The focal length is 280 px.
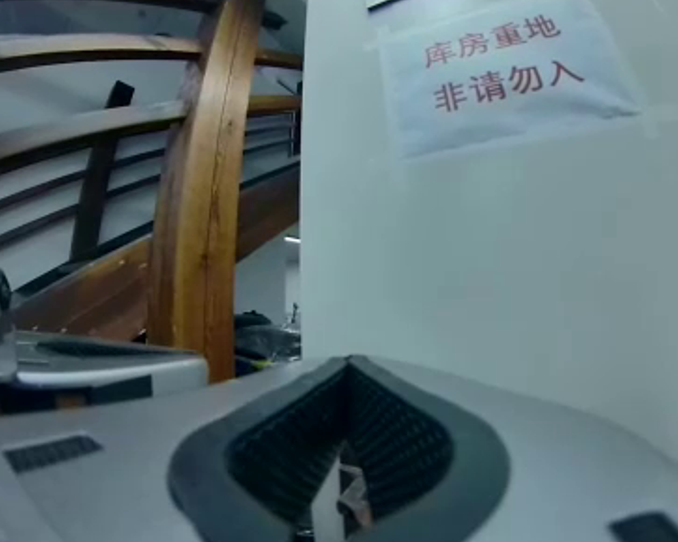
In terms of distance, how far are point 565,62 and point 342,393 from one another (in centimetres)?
39.7

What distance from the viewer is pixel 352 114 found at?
0.36 metres

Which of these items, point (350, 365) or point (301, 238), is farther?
point (301, 238)

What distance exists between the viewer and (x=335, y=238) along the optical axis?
14.37 inches

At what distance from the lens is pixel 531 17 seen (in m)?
0.23

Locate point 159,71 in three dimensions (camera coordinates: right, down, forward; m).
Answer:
(-1.382, -1.419, 1.582)

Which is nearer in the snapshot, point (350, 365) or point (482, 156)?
point (350, 365)

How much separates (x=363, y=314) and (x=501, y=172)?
0.23m

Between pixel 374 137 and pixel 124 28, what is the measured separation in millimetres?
2275

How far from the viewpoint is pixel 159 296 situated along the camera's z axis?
1.830 feet

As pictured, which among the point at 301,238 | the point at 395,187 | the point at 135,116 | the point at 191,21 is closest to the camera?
the point at 395,187

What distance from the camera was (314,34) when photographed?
1.332 feet

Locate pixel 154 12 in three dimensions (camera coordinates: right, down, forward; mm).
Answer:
(-1375, -1759, 1283)

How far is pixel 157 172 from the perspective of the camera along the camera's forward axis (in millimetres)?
1723

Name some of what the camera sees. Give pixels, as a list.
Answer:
- thin key (331, 533)

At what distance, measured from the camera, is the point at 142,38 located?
0.44 metres

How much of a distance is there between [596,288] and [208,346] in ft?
2.12

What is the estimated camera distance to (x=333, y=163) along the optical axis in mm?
371
